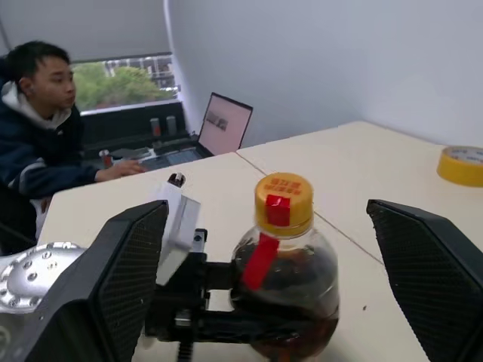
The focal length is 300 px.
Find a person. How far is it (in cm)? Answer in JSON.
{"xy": [38, 127], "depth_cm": 96.2}
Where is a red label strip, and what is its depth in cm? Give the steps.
Pixel: (263, 261)
Endpoints: (250, 258), (269, 266)
Size in the image = √((269 − 250)² + (266 − 258)²) = 21 px
Real size ≈ 1.1 cm
Depth = focal length × real size / size in the image = 300 × 1.1 / 21 = 15.7 cm
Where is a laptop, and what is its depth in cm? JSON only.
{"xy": [215, 127], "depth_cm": 103.0}
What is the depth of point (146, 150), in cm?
97.8
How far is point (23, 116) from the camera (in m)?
0.932
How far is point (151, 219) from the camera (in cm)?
8.7
